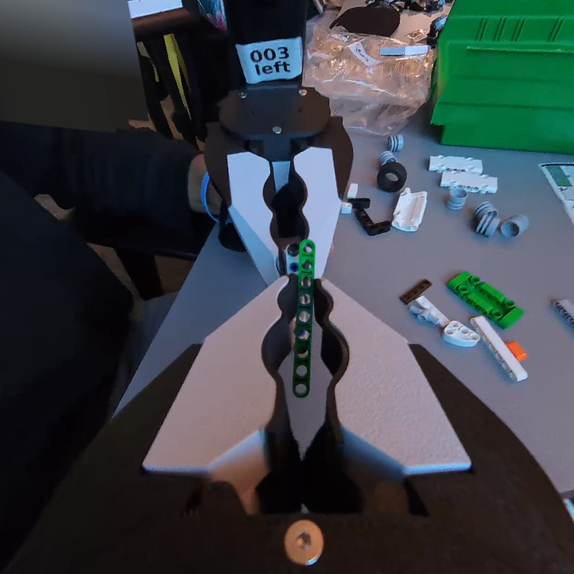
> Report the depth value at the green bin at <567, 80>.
0.325 m
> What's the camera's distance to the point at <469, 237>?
0.309 m
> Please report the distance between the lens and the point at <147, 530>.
0.049 m
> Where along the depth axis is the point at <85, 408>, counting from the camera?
0.335 m
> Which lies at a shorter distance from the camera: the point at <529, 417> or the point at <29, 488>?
the point at <529, 417>
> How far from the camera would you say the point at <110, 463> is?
0.064 m
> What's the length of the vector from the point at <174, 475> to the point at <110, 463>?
0.014 m
